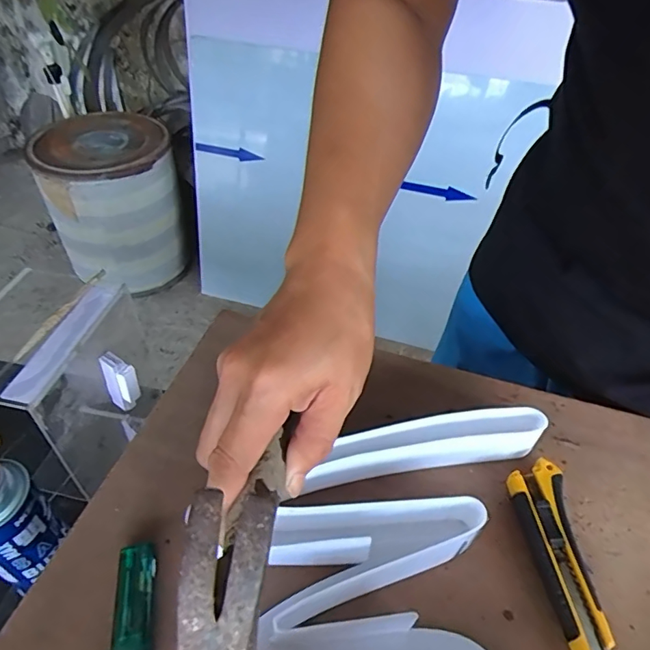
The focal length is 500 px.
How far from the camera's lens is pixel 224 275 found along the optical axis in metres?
1.59

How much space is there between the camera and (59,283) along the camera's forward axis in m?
1.69

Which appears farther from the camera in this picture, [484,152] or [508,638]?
[484,152]

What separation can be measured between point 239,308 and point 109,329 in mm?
1166

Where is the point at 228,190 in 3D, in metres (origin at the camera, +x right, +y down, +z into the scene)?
(-0.293, -0.410, 1.511)

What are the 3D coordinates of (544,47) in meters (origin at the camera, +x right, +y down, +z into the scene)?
(0.481, -0.606, 1.083)

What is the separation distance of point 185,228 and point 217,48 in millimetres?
548

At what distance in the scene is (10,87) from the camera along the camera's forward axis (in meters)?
1.99

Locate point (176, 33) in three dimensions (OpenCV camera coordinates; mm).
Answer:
(-522, -1026, 1747)

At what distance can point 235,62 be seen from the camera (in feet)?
4.56

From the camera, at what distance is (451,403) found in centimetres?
45.5

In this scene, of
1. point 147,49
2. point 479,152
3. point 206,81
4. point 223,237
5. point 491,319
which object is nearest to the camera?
point 491,319

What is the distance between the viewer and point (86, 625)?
319mm

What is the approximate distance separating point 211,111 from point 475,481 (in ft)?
4.40

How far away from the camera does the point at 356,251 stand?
0.30 metres

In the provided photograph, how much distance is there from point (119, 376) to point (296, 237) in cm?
25.1

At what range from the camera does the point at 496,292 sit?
55.2 centimetres

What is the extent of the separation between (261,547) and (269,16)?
5.056ft

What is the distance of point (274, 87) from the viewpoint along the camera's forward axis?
5.007ft

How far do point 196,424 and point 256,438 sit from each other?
0.627 ft

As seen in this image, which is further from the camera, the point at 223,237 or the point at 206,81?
the point at 223,237

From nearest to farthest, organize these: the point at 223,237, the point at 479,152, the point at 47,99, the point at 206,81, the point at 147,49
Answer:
the point at 479,152 < the point at 206,81 < the point at 223,237 < the point at 147,49 < the point at 47,99

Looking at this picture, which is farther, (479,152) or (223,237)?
(223,237)
